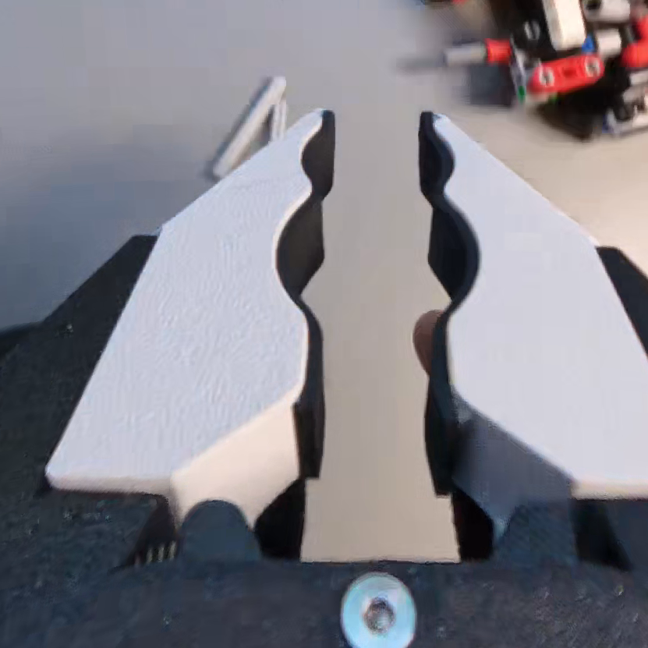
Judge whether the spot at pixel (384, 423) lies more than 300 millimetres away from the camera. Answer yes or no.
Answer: no
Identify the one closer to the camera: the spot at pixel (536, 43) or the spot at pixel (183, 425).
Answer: the spot at pixel (183, 425)
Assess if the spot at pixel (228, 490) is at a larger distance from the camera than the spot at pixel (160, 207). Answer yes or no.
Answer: no
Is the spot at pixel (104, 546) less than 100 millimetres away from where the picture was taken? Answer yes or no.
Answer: yes
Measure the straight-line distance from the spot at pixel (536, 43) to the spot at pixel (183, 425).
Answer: about 162 millimetres
